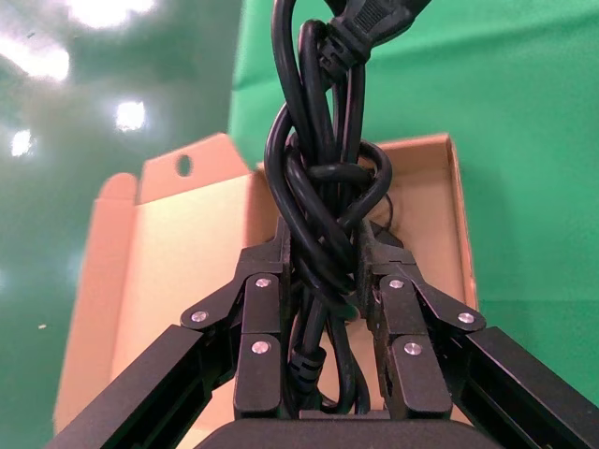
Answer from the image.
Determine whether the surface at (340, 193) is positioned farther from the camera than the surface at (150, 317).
No
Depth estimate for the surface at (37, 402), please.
Roughly 47.6 cm
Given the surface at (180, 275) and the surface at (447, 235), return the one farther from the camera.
The surface at (180, 275)
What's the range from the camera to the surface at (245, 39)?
Roughly 50.7 cm
